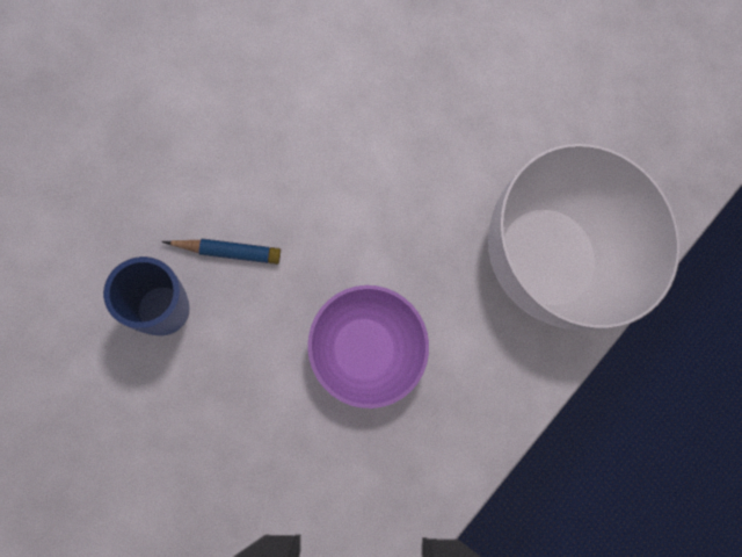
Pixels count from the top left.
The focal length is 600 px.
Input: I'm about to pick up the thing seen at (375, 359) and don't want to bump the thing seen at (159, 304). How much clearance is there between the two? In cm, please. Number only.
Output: 9.1
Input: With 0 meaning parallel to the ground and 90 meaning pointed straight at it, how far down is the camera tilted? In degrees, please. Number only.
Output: 75
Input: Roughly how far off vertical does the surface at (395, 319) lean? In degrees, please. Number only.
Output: 41
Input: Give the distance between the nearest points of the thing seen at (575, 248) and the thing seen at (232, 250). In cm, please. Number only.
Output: 16.5
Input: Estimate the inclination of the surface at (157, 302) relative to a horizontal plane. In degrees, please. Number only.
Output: 0
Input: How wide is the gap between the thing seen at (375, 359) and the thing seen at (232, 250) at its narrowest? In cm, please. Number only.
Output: 5.5
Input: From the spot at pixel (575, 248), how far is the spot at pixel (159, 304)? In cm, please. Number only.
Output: 35.3
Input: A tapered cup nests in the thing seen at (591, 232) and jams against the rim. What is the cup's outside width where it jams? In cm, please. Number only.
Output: 14.0
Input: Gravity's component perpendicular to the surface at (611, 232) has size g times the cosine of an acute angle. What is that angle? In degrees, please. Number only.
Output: 56
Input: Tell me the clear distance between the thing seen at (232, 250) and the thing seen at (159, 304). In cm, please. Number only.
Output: 2.8
